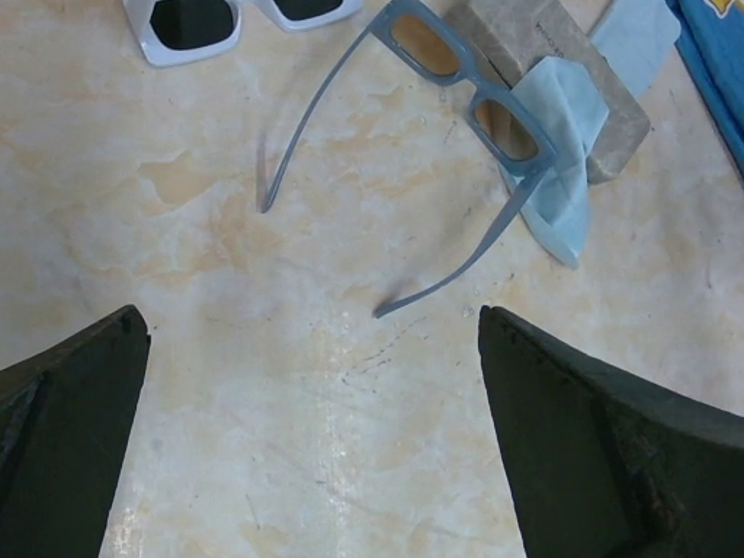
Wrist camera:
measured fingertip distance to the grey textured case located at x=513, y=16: 31 cm
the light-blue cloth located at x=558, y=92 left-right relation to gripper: right
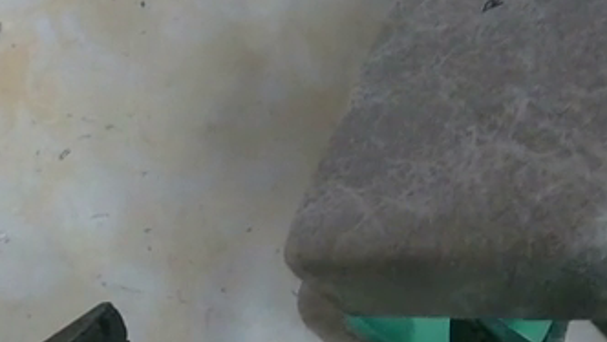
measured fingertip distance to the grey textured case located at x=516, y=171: 7 cm
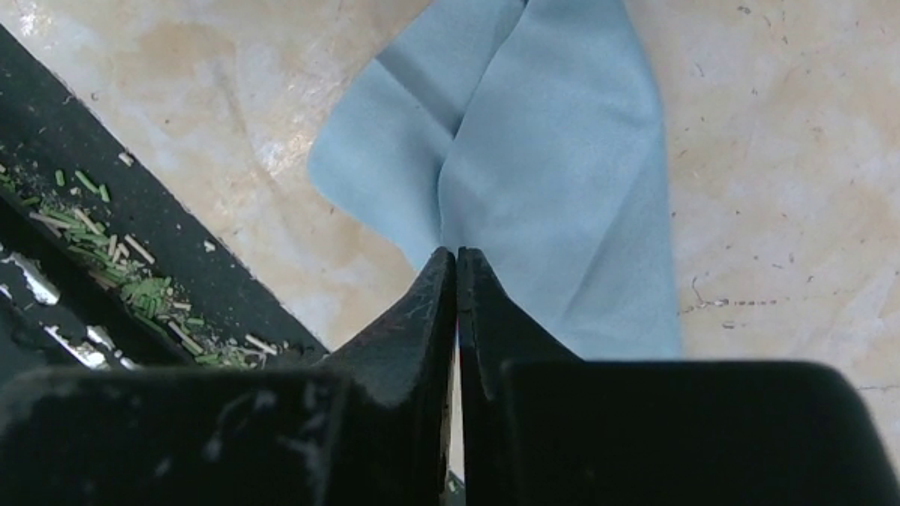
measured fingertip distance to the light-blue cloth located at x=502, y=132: 4 cm
